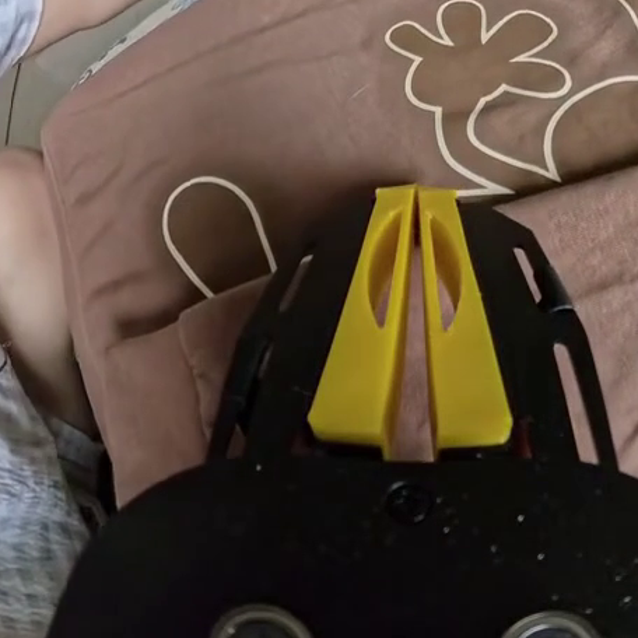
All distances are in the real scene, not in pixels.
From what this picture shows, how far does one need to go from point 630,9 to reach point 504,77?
0.141m

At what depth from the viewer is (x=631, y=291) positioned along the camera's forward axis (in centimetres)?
17.5

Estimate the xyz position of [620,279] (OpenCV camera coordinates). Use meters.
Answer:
(0.167, -0.013, 0.178)

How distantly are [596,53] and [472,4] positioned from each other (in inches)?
4.24

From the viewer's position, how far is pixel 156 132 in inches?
12.87

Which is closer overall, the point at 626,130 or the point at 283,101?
the point at 626,130

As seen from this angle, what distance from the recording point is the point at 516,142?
0.203 m

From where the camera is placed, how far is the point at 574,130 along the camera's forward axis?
0.188 meters

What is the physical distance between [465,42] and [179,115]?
25.5cm

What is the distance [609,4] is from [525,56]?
0.103 metres

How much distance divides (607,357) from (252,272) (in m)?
0.226

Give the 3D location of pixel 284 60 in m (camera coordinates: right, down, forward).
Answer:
(-0.038, -0.206, 0.279)

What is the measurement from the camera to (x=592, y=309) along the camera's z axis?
0.184 m

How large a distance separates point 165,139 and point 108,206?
3.32 inches

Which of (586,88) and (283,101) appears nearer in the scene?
(586,88)

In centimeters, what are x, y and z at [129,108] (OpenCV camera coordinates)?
(-20.3, -19.3, 34.4)

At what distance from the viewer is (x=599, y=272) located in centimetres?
18.3

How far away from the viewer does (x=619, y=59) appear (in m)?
0.176

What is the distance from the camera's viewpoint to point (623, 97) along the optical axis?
0.577ft

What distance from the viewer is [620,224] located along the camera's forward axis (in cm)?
17.6

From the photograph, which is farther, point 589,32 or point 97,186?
point 97,186
